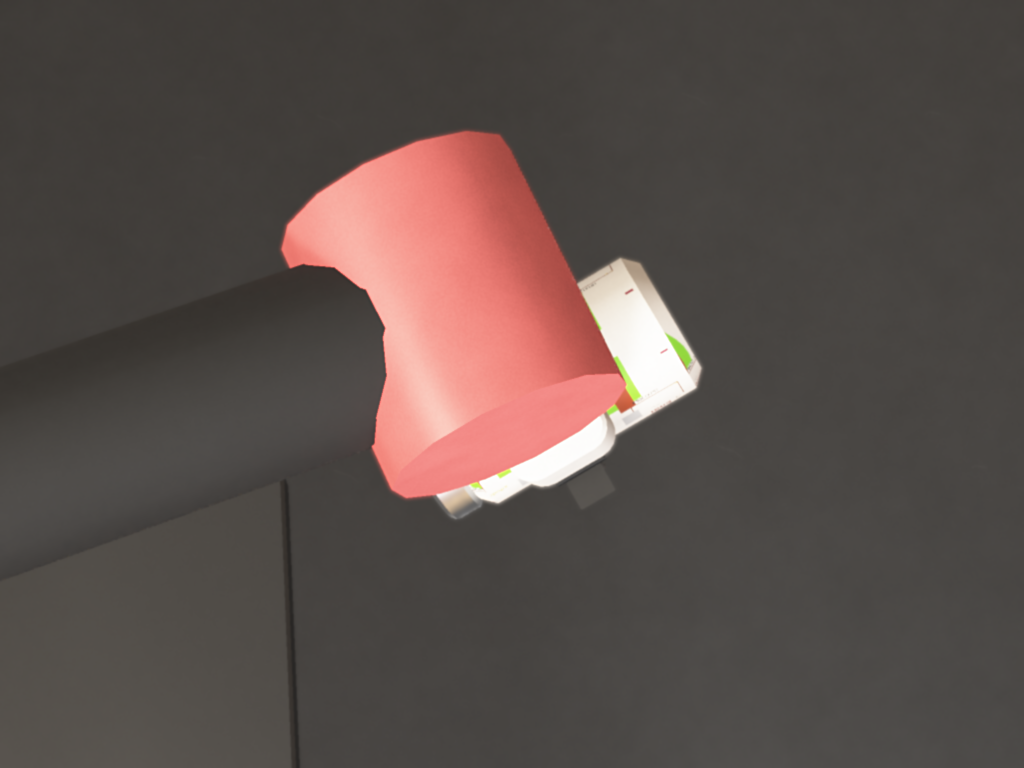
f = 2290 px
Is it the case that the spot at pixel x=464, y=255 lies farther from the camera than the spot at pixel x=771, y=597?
No.
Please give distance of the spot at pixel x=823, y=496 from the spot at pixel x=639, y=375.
1.03 m.
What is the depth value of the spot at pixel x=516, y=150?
2.03 m.
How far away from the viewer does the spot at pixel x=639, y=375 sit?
0.94 m.
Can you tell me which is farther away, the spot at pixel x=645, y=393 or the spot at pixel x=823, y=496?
The spot at pixel x=823, y=496.
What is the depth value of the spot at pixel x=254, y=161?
2.02 m.
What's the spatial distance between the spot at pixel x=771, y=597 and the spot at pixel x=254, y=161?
0.59 m.
